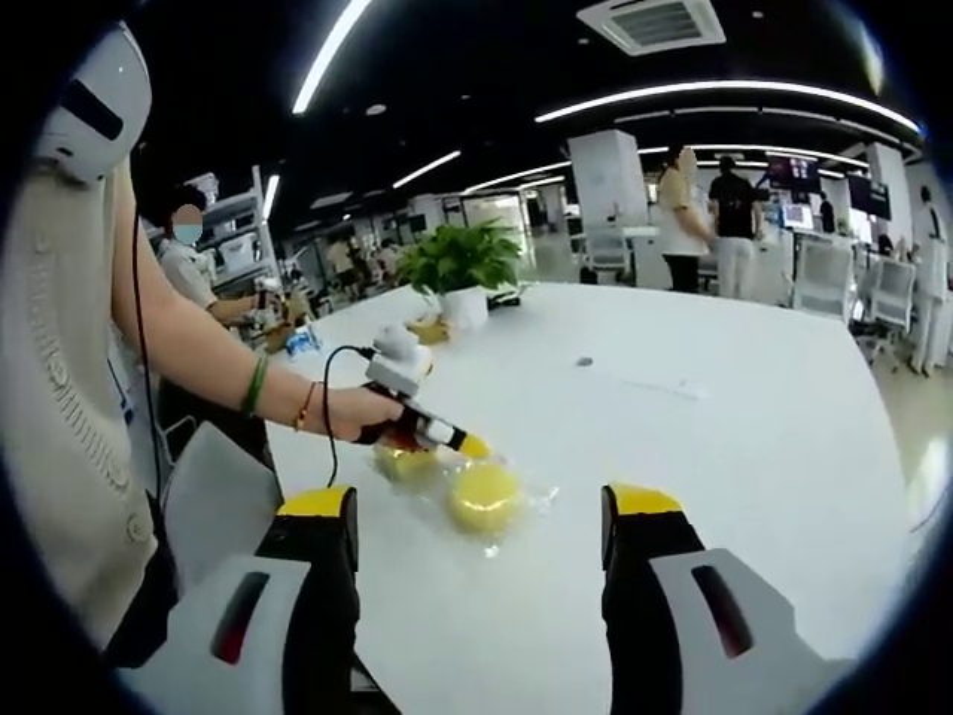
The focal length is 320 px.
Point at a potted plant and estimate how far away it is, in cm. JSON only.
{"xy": [462, 261], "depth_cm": 85.8}
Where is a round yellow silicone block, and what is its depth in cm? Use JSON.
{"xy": [484, 498], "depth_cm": 31.5}
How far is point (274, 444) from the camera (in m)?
0.549
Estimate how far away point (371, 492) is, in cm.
39.9
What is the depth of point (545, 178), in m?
5.169
